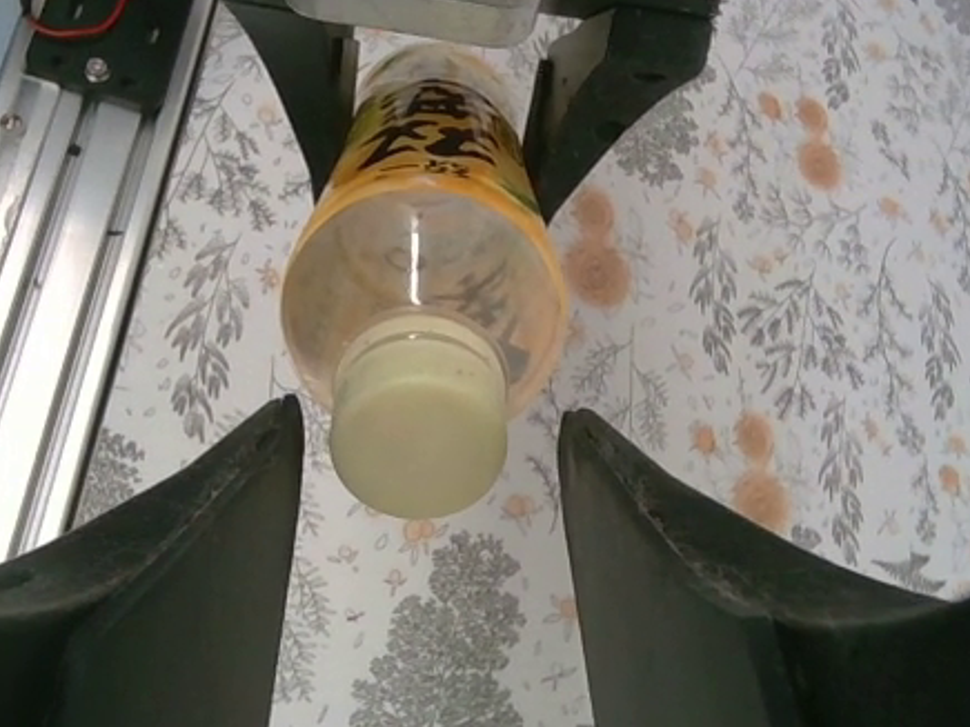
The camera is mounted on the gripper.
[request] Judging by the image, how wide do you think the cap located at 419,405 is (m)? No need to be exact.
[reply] About 0.03 m.
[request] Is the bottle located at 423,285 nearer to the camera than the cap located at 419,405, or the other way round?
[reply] The cap is closer to the camera.
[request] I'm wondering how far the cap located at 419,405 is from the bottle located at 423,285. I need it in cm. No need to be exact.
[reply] Estimated: 3 cm.
